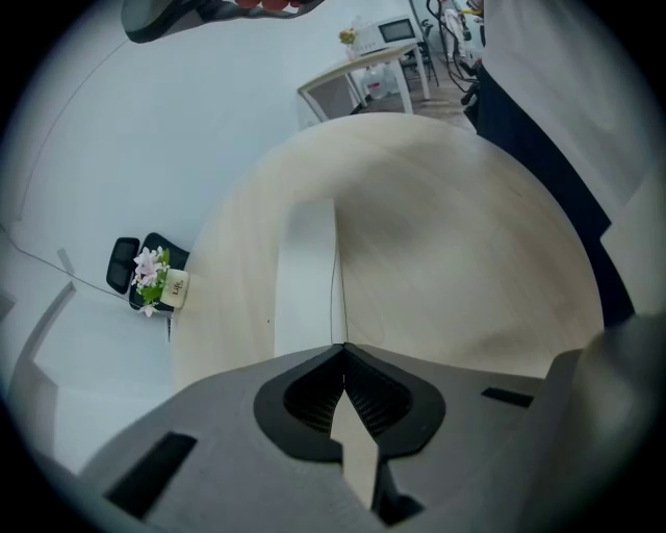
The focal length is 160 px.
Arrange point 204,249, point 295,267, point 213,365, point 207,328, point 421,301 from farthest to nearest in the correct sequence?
point 204,249 → point 207,328 → point 213,365 → point 295,267 → point 421,301

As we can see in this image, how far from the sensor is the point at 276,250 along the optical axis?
19.9cm

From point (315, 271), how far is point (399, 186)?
0.118 meters

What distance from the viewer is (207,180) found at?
2.834 feet

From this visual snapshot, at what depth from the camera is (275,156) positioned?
0.341m

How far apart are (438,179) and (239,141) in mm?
1335

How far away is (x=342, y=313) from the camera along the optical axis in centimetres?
13.3

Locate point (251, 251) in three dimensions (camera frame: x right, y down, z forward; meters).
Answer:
(-0.137, -0.024, 0.232)

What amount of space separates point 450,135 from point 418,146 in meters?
0.043

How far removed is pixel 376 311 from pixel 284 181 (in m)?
0.265

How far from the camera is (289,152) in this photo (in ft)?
0.996

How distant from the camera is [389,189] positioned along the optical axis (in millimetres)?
145

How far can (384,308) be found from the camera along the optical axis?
0.372ft

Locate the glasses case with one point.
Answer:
[307,276]

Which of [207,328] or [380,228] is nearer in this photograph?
[380,228]

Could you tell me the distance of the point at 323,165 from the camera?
21.7cm

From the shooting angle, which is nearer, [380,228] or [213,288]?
[380,228]

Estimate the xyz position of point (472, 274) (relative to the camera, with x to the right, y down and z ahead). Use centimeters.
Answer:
(9.5, 0.6, 9.1)
